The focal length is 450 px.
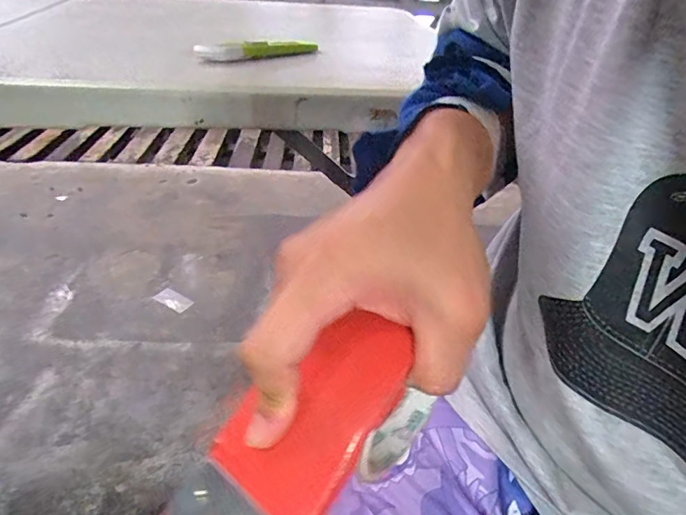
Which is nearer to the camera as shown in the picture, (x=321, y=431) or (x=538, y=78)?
(x=321, y=431)

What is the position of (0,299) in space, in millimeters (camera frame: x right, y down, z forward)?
(-992, 122, 1302)

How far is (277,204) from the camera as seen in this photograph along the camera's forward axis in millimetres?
1877

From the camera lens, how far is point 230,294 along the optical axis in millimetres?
1355

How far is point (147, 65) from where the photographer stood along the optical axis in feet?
2.939

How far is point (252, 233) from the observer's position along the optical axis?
161.2 cm

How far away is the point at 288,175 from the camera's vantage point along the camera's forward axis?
2091 mm

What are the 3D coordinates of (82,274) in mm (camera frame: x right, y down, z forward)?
(-835, 55, 1440)

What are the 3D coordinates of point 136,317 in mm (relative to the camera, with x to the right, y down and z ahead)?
(-590, 171, 1286)

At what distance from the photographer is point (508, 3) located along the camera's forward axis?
26.5 centimetres

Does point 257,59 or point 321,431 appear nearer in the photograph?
point 321,431

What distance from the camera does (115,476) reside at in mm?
907

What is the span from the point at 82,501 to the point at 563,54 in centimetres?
105.1

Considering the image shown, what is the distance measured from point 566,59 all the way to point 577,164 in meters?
0.049

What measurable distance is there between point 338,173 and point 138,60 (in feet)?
1.843

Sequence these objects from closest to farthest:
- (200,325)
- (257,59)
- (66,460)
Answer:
(257,59), (66,460), (200,325)

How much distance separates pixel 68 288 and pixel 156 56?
84.8 cm

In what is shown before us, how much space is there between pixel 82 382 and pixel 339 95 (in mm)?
1028

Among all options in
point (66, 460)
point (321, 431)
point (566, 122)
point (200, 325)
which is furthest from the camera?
point (200, 325)

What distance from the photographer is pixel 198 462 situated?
0.933 metres

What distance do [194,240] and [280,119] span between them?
1.271 m

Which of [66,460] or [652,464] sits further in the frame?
[66,460]

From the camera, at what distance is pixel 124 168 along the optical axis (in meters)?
2.144
